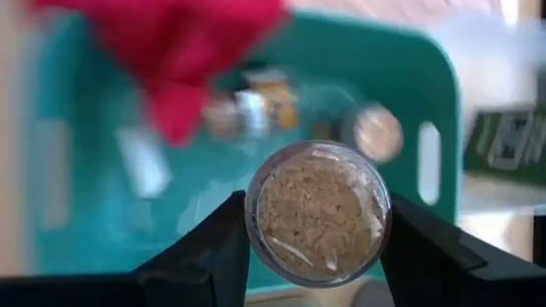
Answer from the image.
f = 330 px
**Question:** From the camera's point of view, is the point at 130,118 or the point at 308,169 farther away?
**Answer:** the point at 130,118

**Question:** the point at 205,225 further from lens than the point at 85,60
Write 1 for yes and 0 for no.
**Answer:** 0

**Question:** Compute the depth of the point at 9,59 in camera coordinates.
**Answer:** about 18.3 centimetres

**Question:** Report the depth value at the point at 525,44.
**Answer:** about 27.2 centimetres

